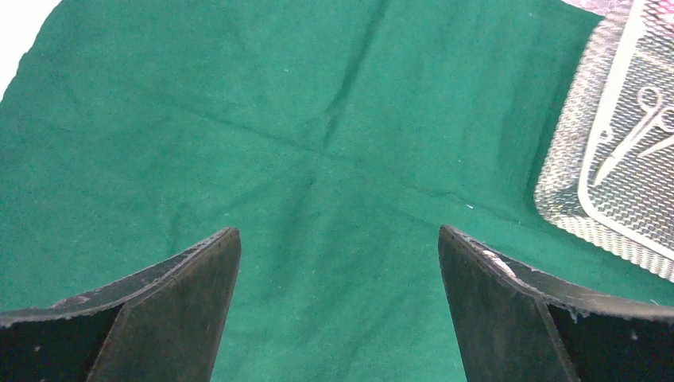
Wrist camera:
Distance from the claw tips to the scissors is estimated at 44.3 centimeters.
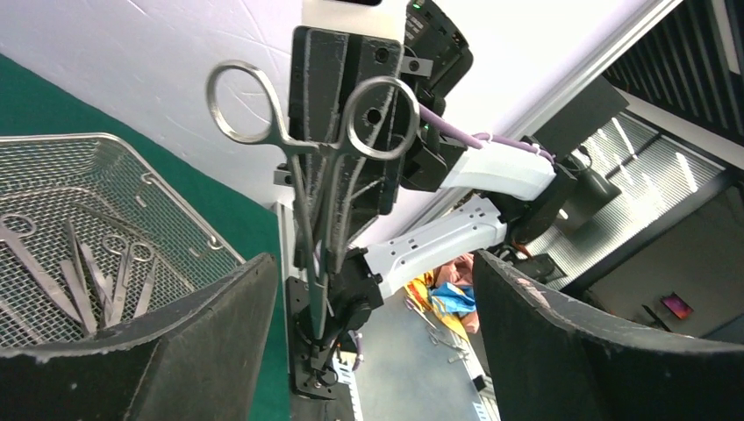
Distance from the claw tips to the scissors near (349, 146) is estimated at 6.0 centimeters.
